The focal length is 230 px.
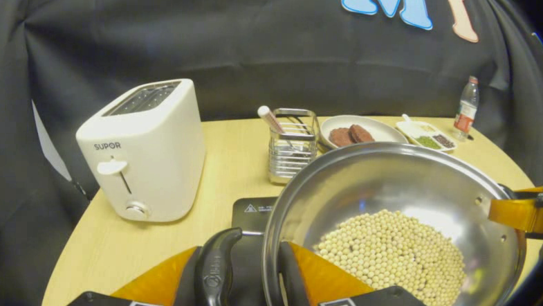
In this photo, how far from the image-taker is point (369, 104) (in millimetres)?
659

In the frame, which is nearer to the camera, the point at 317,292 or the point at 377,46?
the point at 317,292

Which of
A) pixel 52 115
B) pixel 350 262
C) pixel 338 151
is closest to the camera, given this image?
pixel 350 262

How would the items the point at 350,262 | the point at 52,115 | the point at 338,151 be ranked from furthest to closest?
1. the point at 52,115
2. the point at 338,151
3. the point at 350,262

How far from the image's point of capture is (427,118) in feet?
2.28

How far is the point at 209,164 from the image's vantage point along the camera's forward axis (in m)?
0.42

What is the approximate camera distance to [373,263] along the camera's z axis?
177 mm

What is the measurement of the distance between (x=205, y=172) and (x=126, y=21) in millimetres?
487

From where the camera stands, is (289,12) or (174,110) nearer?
(174,110)

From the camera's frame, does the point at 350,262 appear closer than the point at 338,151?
Yes

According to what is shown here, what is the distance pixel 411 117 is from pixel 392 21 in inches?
15.38

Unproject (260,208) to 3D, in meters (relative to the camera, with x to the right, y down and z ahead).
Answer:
(-0.012, 0.077, 0.263)

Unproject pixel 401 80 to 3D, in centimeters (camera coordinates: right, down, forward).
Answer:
(44.9, -26.9, 61.8)

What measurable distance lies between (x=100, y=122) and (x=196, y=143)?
0.17 m

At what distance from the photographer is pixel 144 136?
20.7 cm

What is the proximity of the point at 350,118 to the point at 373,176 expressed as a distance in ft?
1.23

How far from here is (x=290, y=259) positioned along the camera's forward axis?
116mm

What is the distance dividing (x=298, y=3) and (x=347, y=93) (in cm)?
33.1

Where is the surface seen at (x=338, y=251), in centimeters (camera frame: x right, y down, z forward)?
(7.0, 11.0, 19.4)

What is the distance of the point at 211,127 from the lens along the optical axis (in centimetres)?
56.8

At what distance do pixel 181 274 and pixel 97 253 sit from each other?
0.25m

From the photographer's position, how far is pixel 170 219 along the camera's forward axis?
28.2 centimetres

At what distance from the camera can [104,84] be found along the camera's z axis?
459 mm
